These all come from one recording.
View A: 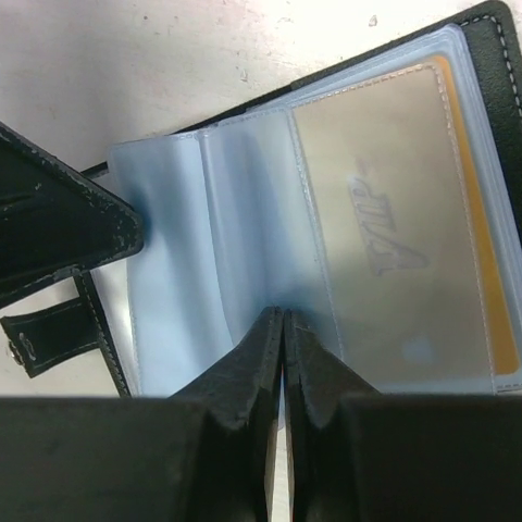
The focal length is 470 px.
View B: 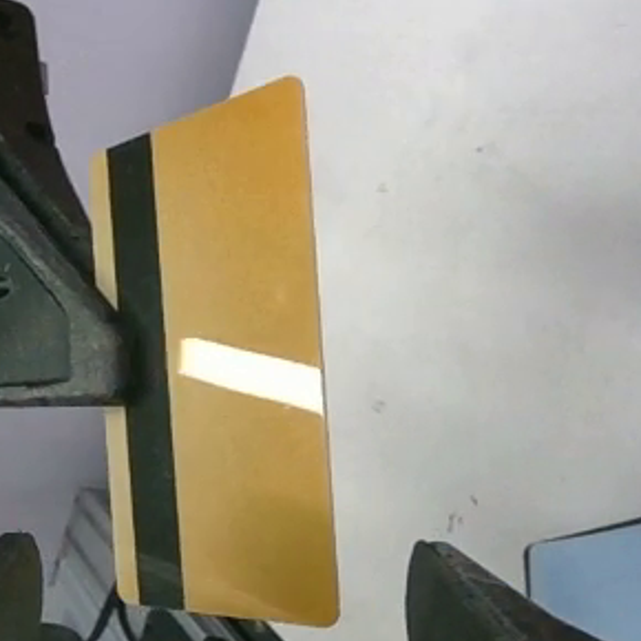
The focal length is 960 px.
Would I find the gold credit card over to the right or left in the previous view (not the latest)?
right
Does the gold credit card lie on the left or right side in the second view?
left
